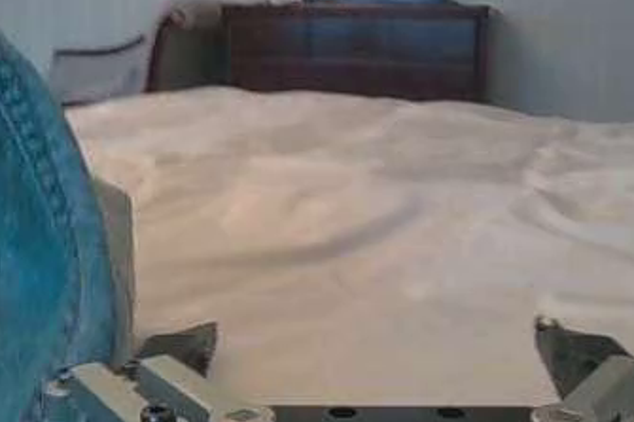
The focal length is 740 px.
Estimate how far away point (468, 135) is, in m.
1.19
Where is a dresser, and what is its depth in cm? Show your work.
Location: (413, 52)
Edges: (228, 46), (486, 53)
Size in the image = √((486 − 228)² + (53 − 46)²) = 258 px
Actual size ≈ 112.6 cm
Distance = focal length × actual size ÷ size in the image = 740 × 112.6 ÷ 258 = 323.0 cm
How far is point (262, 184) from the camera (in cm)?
72.7
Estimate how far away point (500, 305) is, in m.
0.46
